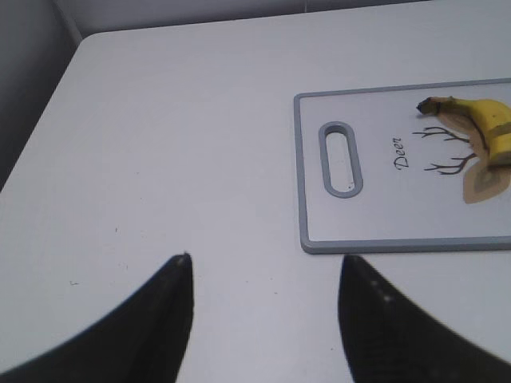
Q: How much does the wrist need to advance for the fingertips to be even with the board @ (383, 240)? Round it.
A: roughly 9 in
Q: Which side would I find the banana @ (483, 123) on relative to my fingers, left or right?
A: right
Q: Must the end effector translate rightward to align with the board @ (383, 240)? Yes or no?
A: yes
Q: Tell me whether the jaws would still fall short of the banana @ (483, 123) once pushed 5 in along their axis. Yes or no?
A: yes
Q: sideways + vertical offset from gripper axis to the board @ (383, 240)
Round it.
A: 4 in right, 4 in down
